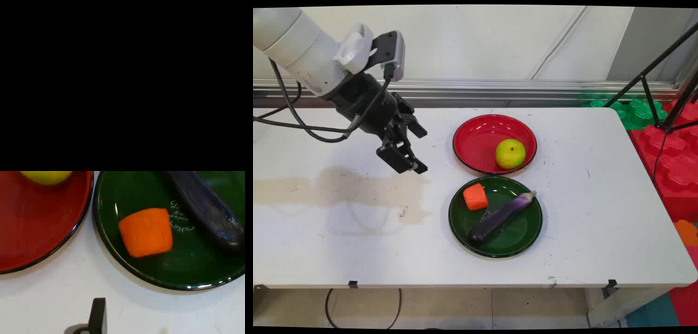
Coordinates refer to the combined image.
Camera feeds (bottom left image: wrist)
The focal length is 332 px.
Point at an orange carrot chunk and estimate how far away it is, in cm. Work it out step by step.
Pixel: (146, 232)
Endpoints: (121, 238), (171, 227)
Apparent size = sqrt((171 - 121)^2 + (238 - 227)^2) = 51 px
True size ≈ 6.0 cm
Distance from the camera = focal length * true size / apparent size = 332 * 6.0 / 51 = 39.1 cm
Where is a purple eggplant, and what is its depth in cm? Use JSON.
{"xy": [194, 188], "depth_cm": 40.5}
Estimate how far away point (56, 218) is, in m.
0.447
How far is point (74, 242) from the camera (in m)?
0.442
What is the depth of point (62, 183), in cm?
45.8
